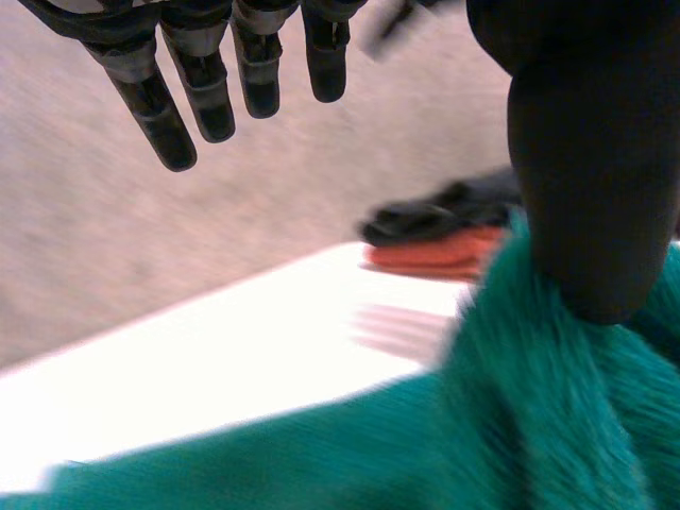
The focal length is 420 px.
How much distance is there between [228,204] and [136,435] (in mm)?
467

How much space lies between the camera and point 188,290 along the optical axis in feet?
2.225

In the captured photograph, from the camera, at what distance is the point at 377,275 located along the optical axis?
60.6 cm

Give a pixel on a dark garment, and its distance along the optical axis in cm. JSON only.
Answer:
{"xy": [446, 207], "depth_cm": 48.3}

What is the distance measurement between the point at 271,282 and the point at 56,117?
37.6 centimetres

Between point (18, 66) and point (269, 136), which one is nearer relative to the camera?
point (18, 66)

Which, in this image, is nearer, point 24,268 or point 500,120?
point 24,268

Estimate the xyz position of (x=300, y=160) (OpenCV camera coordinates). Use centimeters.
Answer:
(-8.1, -19.4, 82.9)

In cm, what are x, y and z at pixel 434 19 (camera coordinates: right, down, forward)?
(25.4, -65.5, 113.3)

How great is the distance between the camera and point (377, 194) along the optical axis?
3.268ft

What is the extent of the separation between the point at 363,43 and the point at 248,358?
80.5 centimetres

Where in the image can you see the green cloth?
[320,458]

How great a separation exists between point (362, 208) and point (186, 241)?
426 millimetres

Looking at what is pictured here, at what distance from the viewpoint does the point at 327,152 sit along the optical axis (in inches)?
34.67

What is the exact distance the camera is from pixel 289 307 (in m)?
0.545

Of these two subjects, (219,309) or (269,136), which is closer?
(219,309)

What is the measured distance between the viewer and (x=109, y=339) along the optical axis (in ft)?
1.858

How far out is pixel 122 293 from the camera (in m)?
0.609

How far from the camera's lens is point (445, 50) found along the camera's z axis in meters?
1.176
